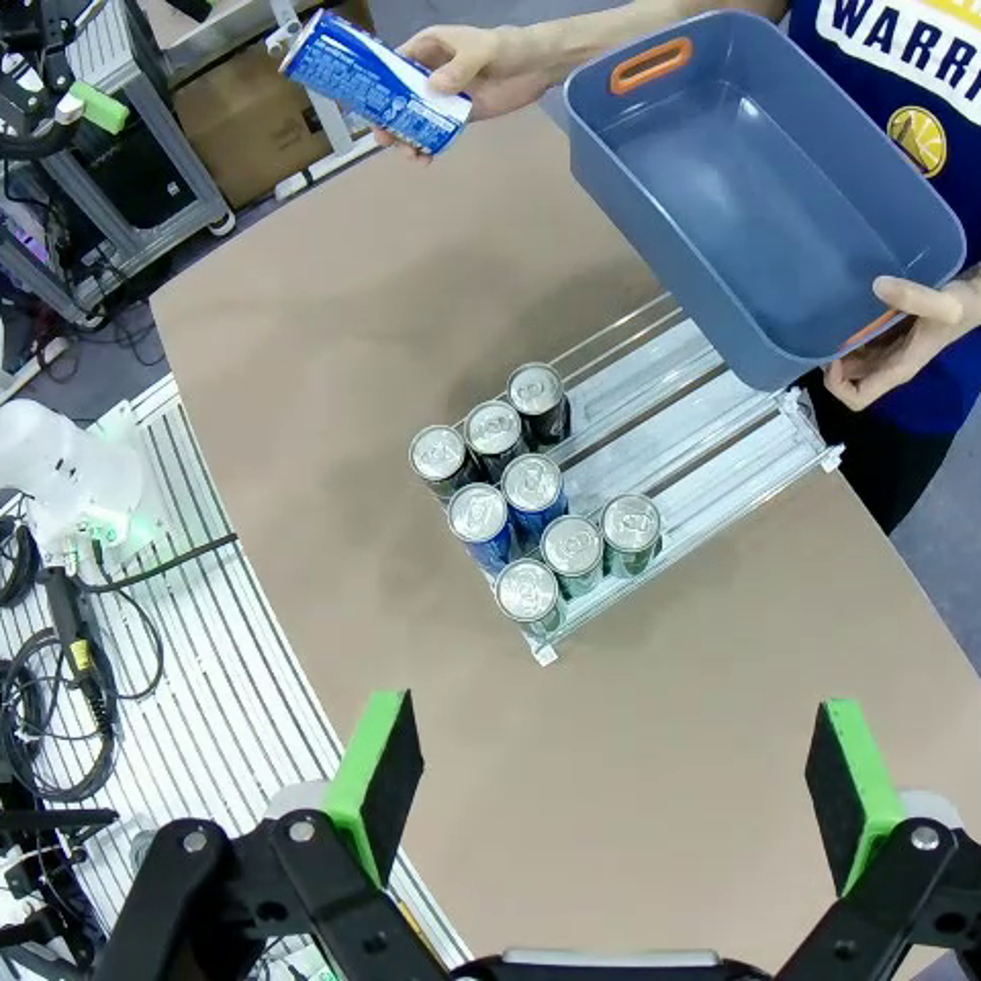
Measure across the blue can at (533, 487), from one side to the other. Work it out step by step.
Actual span ≈ 6.1 cm
Edge pixels: (523, 457), (546, 525)
Span in pixels = √((546 − 523)² + (525 − 457)²) = 72 px
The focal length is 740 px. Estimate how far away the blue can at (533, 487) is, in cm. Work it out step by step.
Distance from the camera = focal length × actual span ÷ span in pixels = 740 × 6.1 ÷ 72 = 62.7 cm
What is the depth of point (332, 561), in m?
0.751
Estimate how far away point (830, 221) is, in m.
0.555
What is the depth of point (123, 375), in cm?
177.1
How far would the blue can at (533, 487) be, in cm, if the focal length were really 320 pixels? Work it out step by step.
Distance from the camera = focal length × actual span ÷ span in pixels = 320 × 6.1 ÷ 72 = 27.1 cm
